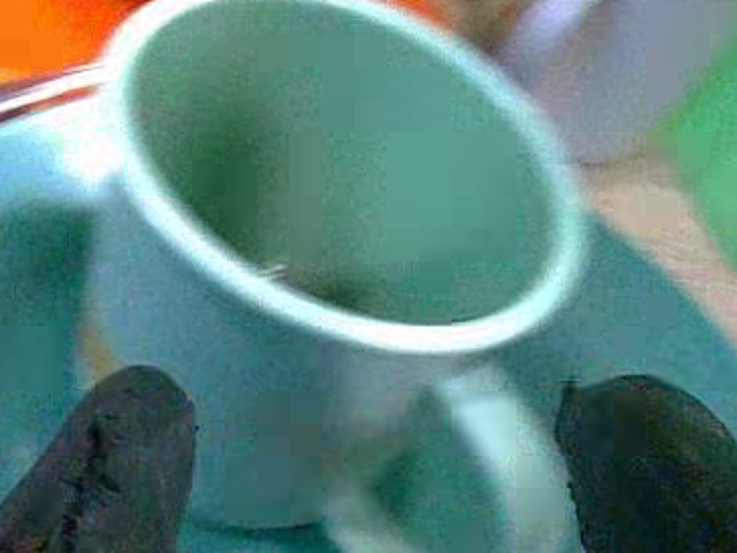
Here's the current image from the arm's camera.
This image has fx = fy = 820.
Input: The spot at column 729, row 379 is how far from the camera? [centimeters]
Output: 21cm
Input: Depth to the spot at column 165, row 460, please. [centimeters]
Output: 8cm
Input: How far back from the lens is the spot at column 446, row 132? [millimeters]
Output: 163mm
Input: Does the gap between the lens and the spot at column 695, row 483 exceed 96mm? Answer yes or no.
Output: no
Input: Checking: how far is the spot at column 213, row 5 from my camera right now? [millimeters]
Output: 144mm
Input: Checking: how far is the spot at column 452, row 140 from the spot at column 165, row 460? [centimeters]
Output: 10cm
